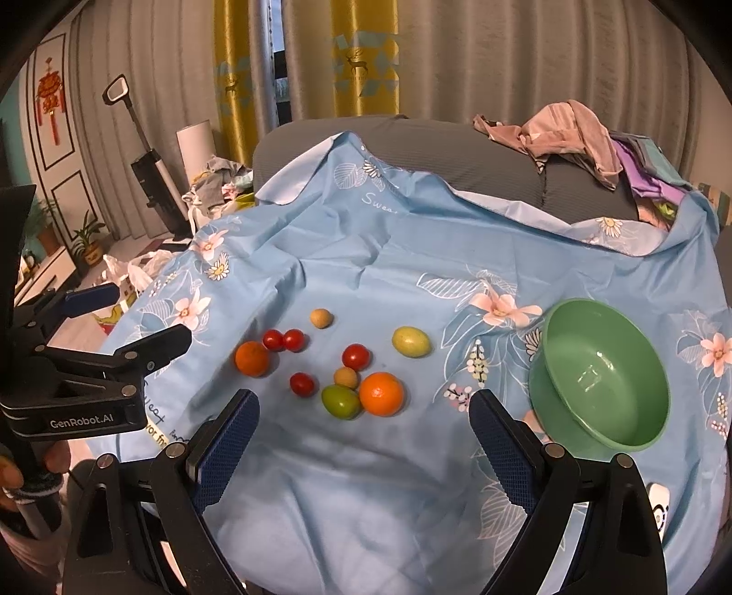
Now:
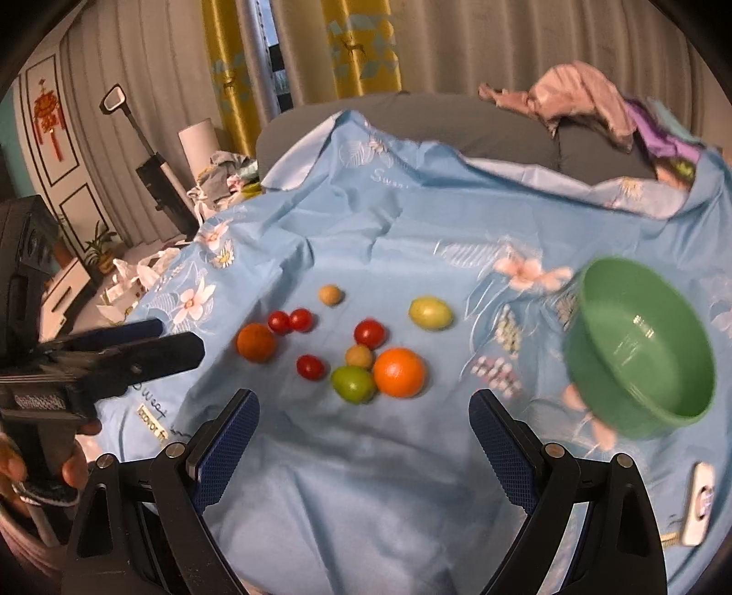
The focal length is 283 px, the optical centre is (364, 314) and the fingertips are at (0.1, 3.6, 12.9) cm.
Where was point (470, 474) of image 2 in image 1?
[441, 483]
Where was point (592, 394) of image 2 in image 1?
[548, 420]
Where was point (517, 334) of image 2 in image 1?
[485, 366]
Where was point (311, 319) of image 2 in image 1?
[303, 339]
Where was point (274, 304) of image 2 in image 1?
[268, 322]
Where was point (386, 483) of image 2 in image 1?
[371, 488]
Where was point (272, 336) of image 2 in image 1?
[267, 353]
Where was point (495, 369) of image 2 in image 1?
[464, 395]
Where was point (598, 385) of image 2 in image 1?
[554, 413]
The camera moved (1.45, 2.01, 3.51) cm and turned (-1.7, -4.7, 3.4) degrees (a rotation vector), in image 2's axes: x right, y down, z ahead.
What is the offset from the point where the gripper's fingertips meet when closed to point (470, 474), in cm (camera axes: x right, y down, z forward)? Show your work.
In image 1: (441, 483)
Lens distortion: too large to triangulate
Depth by eye: about 17.0 cm
Right of the camera: about 7.6 cm
Down from the camera: about 11.6 cm
From the fingertips = (right, down, depth) - fingertips = (7.6, 11.6, 17.0) - (0.1, 3.6, 12.9) = (7.5, 8.0, 4.1) cm
Is that point where the fingertips would close? no
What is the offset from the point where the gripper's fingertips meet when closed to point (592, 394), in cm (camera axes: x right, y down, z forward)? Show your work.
In image 1: (548, 420)
Lens distortion: too large to triangulate
Depth by eye: about 17.8 cm
Right of the camera: about 19.7 cm
Down from the camera: about 7.0 cm
From the fingertips = (right, down, depth) - fingertips = (19.7, 7.0, 17.8) - (0.1, 3.6, 12.9) = (19.6, 3.4, 4.9) cm
Is that point where the fingertips would close? no
